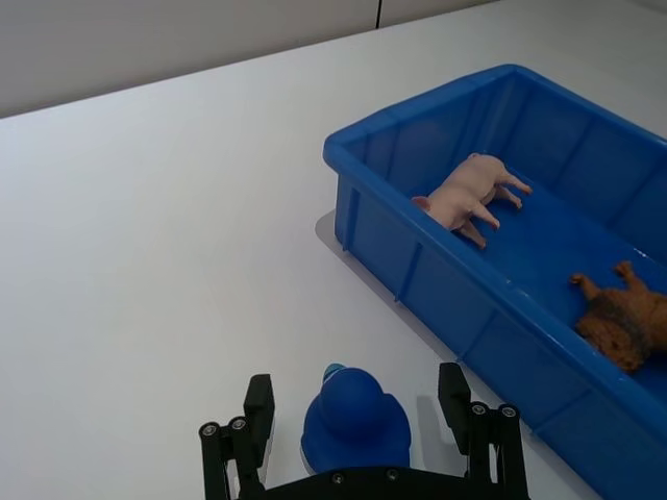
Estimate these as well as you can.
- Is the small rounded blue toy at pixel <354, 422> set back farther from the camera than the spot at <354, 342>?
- No
